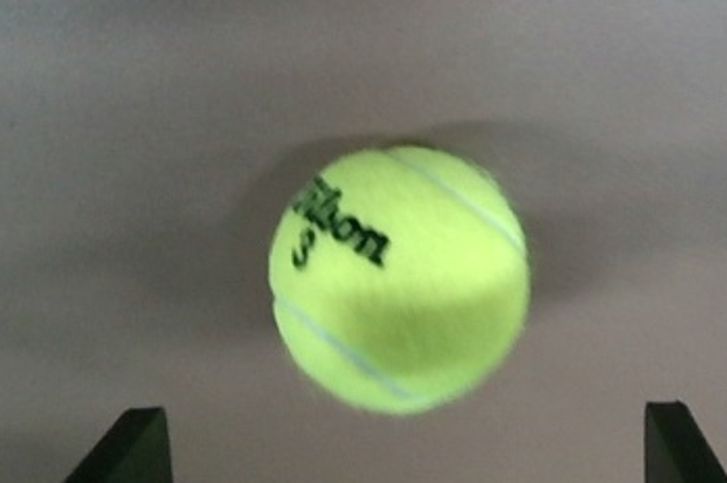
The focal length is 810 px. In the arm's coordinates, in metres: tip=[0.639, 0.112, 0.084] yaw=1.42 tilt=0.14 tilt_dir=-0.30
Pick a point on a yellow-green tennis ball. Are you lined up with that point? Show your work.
Yellow-green tennis ball: at (398, 252)
Going straight down, the gripper lands at: (417, 347)
Error right in the picture ≈ -0.004 m
Error up in the picture ≈ 0.023 m
Picture right, in the arm's axes = (cos(yaw), sin(yaw)) = (cos(1.42), sin(1.42)) = (0.150, 0.989)
Picture up, in the arm's axes = (-sin(yaw), cos(yaw)) = (-0.989, 0.150)
Move = error right * picture right + error up * picture up = -0.004 * (0.150, 0.989) + 0.023 * (-0.989, 0.150) = (-0.023, -0.001) m
Goal = tip + move = (0.639, 0.112) + (-0.023, -0.001) = (0.616, 0.111) m
Length of the move = sqrt((-0.023)^2 + (-0.001)^2) = 0.023 m
Lined up (within 0.02 m)? 0.023 >= 0.02, so no
